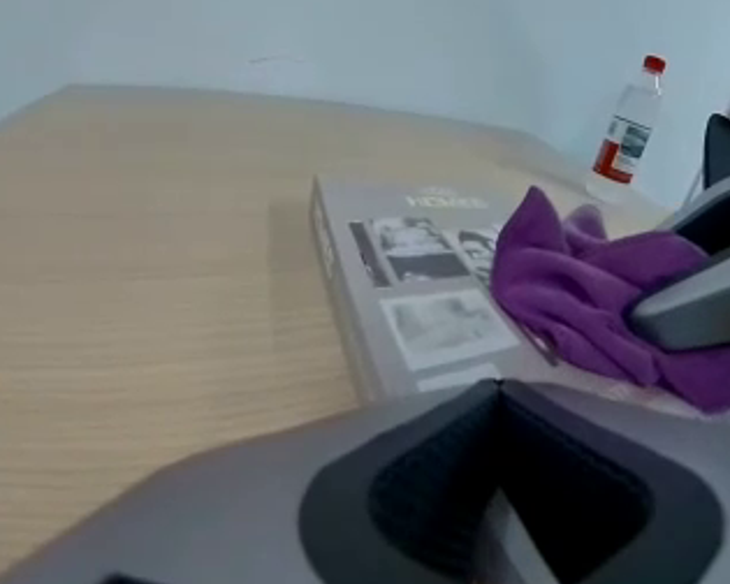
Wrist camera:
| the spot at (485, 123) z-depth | 73.6 cm |
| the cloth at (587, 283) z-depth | 13.1 cm |
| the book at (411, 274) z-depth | 17.6 cm |
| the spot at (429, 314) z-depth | 15.6 cm |
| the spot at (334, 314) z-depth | 19.6 cm |
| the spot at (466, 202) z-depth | 25.3 cm |
